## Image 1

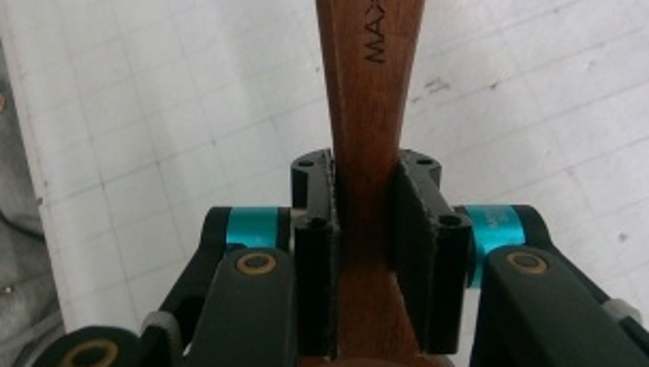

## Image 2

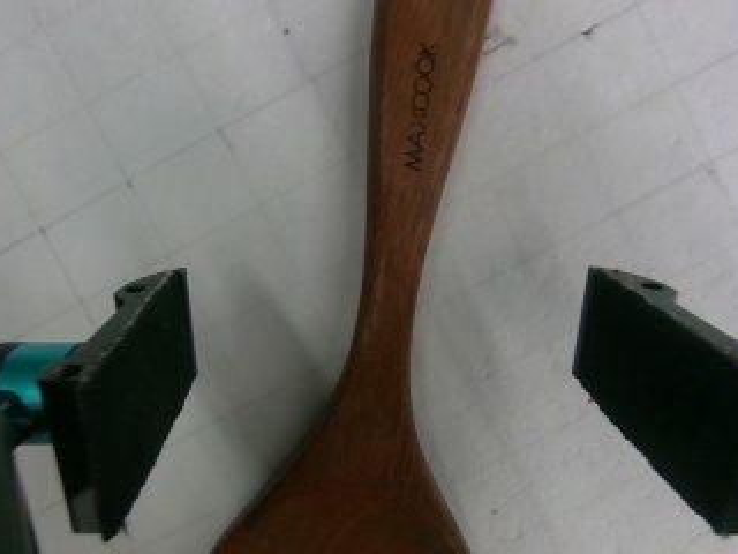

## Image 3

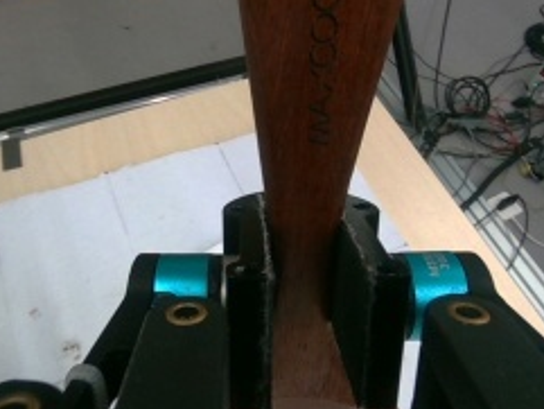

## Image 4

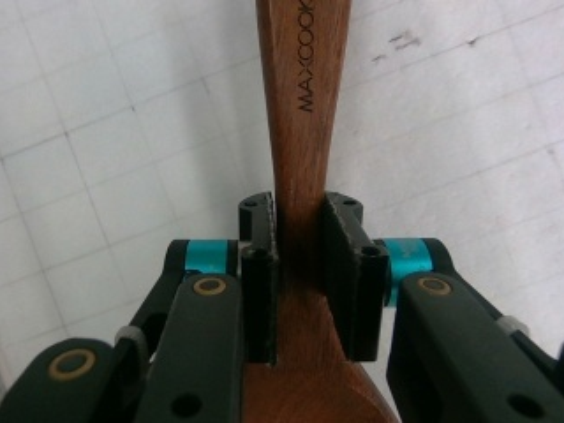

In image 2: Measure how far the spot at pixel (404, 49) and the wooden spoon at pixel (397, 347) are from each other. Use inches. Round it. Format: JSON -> {"answer_in": 2}
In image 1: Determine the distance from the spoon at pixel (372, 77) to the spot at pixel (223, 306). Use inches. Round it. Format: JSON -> {"answer_in": 2}
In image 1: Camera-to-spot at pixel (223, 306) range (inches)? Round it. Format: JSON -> {"answer_in": 2}
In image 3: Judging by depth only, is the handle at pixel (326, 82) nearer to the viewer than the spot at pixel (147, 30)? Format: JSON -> {"answer": true}
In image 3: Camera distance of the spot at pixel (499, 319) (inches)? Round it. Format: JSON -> {"answer_in": 3}
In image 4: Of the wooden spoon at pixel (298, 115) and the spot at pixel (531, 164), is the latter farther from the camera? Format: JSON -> {"answer": true}
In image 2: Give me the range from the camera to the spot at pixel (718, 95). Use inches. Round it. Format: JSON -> {"answer_in": 5}
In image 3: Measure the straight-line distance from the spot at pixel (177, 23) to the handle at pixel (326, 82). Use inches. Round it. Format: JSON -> {"answer_in": 66}
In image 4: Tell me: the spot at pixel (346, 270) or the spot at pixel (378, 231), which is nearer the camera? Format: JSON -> {"answer": "spot at pixel (346, 270)"}
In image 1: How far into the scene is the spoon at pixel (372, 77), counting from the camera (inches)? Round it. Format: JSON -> {"answer_in": 3}
